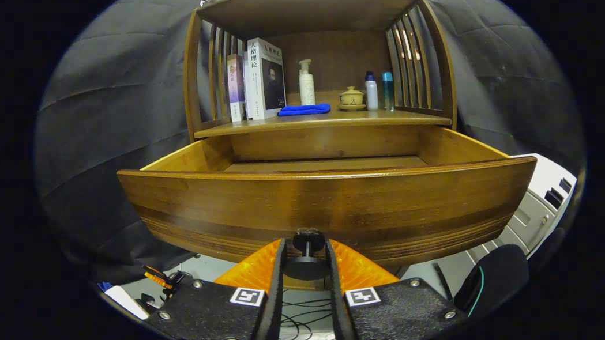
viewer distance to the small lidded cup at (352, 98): 484 mm
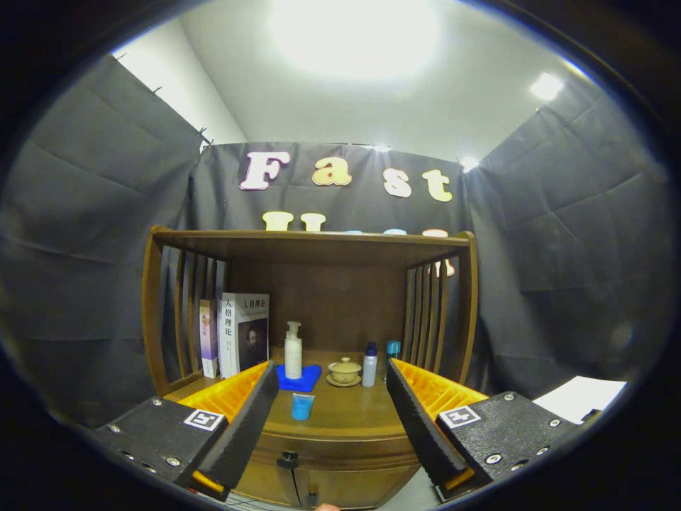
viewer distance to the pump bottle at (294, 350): 510 mm
